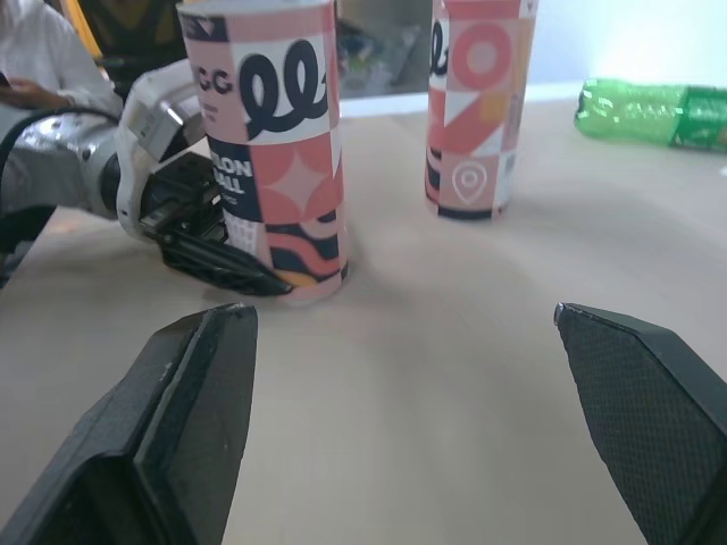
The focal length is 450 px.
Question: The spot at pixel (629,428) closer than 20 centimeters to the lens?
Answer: Yes

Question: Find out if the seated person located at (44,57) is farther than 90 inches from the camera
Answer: No

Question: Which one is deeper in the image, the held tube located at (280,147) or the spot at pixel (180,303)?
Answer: spot at pixel (180,303)

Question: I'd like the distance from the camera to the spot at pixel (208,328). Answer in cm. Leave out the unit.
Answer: 8

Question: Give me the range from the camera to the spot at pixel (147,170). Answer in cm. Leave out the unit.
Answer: 25

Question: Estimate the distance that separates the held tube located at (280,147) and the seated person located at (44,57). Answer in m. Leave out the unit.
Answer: 1.49

